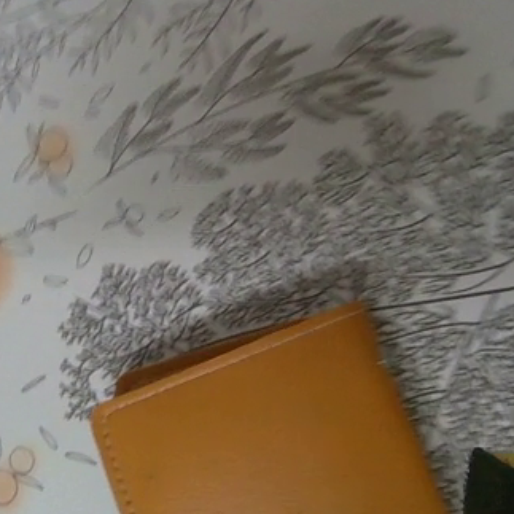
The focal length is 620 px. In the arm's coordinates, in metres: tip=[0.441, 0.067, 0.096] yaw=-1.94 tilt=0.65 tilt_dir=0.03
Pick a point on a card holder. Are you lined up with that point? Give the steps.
Card holder: at (276, 489)
Where the gripper would land if lowered straight down: (277, 431)
Error right in the picture ≈ -0.001 m
Error up in the picture ≈ -0.013 m
Picture right, in the arm's axes = (cos(yaw), sin(yaw)) = (cos(-1.94), sin(-1.94)) = (-0.361, -0.933)
Picture up, in the arm's axes = (-sin(yaw), cos(yaw)) = (0.933, -0.361)
Move = error right × picture right + error up × picture up = -0.001 × (-0.361, -0.933) + (-0.013) × (0.933, -0.361) = (-0.012, 0.006) m
New position = tip + move = (0.441, 0.067) + (-0.012, 0.006) = (0.429, 0.073) m
Distance to move = √((-0.012)² + 0.006²) = 0.013 m
Lined up (within 0.02 m)? 0.013 < 0.02, so yes
